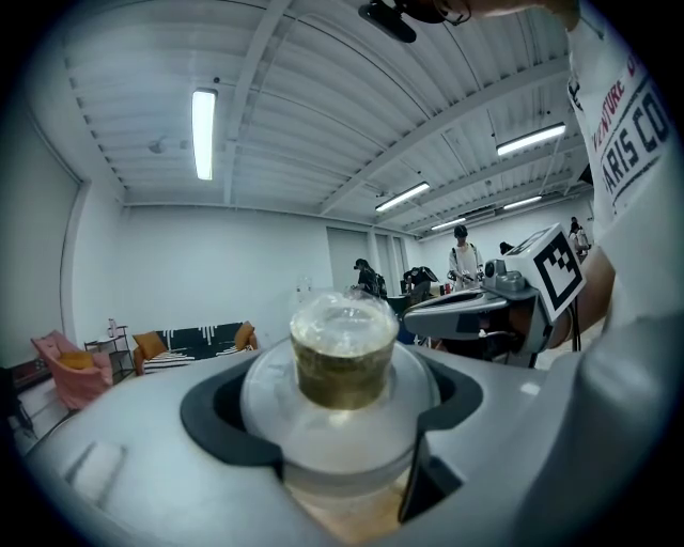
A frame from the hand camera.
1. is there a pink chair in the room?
Yes, on the left side.
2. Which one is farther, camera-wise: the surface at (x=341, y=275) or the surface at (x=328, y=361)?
the surface at (x=341, y=275)
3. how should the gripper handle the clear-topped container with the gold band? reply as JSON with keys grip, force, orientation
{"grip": "around the sides", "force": "light, the clear plastic may crush", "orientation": "keep upright"}
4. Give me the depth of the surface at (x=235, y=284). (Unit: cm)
253 centimetres
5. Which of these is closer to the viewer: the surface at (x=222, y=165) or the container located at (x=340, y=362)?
the container located at (x=340, y=362)
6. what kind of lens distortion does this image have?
Strong fisheye, with dark corners.
